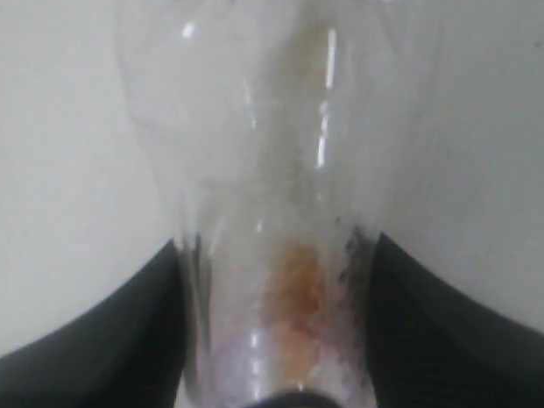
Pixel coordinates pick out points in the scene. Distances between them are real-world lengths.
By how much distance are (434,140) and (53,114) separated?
137mm

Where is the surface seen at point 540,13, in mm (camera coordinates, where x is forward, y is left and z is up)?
(98, -62, 44)

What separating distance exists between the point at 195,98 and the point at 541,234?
0.352 feet

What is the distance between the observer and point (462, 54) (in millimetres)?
108

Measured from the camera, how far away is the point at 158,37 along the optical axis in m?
0.135

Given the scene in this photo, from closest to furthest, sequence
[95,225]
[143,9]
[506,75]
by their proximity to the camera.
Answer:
1. [506,75]
2. [143,9]
3. [95,225]

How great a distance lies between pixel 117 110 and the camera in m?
0.153

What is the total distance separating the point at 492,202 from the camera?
12.0cm

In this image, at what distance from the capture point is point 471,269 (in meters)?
0.130

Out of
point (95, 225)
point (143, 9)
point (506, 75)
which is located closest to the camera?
point (506, 75)

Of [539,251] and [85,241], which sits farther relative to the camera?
[85,241]

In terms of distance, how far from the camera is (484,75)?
0.108 meters

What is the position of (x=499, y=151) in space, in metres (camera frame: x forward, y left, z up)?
(0.114, -0.060, 0.014)

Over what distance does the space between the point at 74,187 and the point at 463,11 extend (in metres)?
0.152

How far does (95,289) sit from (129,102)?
95 millimetres

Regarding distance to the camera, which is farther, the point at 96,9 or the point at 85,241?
the point at 85,241

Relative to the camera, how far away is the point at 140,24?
13.6 centimetres

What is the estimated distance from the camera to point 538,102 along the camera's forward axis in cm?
10.6

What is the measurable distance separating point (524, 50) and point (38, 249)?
0.205 metres

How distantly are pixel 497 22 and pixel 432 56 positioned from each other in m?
0.016

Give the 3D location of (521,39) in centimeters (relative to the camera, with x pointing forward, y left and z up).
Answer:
(10.2, -5.9, 3.9)

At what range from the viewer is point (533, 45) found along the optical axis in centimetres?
10.1

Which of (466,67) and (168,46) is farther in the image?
(168,46)
